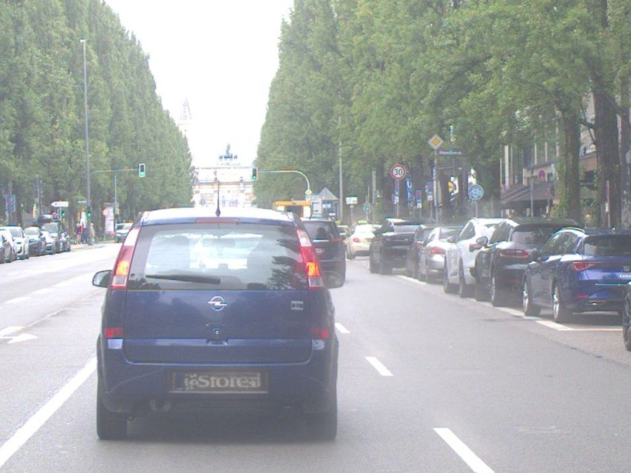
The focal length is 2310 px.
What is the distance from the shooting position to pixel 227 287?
49.6ft

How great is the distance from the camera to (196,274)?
1520 cm

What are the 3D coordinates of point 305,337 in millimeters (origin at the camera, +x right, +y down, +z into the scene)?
(-68, 652, 15014)

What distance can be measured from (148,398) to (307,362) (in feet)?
3.49

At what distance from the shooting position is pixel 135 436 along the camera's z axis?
1530cm

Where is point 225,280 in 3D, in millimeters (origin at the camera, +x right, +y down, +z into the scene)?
(-597, 290, 15390)

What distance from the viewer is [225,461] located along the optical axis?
1496 centimetres

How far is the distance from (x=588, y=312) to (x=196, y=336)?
2026 cm

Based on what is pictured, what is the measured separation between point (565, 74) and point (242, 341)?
1991 inches

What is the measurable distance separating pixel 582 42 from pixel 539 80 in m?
2.18

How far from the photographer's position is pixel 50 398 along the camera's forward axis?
19856 mm

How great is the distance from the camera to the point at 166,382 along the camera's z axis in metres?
15.0

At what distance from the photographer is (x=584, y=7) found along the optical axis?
55969 mm

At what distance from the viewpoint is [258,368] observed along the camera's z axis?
591 inches

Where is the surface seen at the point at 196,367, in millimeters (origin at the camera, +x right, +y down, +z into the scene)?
(-776, 845, 14976)

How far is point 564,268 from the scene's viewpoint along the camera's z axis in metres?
36.1

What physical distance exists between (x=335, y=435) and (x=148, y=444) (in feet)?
4.64
